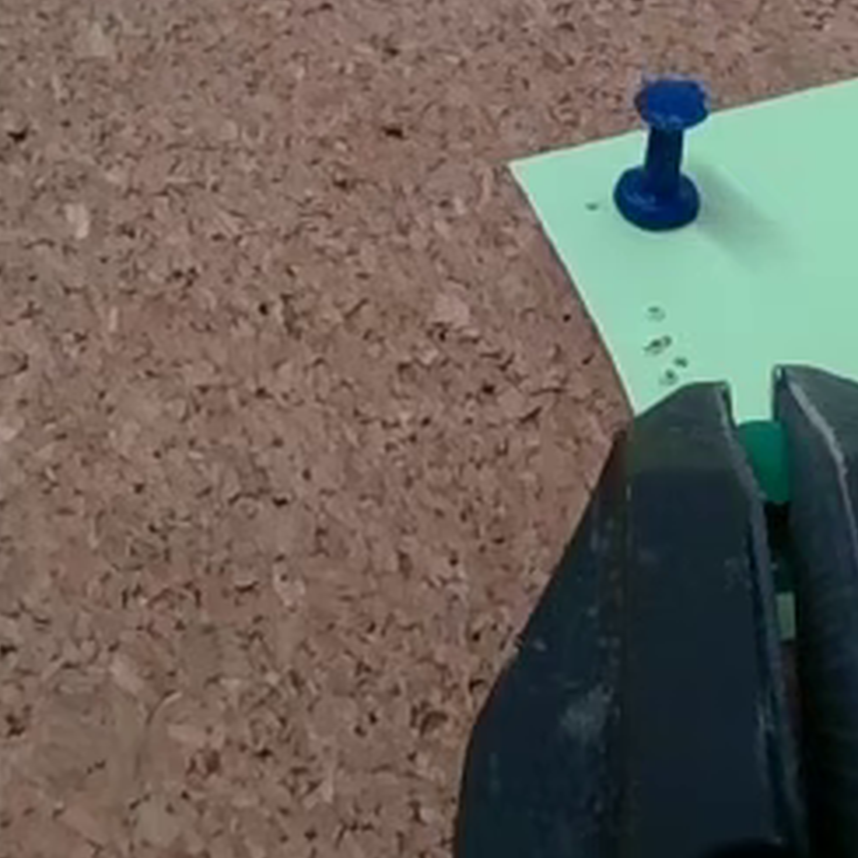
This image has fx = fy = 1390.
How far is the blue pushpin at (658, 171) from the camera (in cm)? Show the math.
Physical span ≈ 1.4 cm
Edges: (654, 230), (665, 79)
Apparent span = sqrt((665 - 654)^2 + (230 - 79)^2) = 151 px
Depth = focal length * physical span / apparent span = 1390 * 1.4 / 151 = 12.9 cm
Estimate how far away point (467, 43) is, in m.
0.142
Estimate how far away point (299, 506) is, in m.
0.106
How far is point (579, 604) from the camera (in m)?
0.073
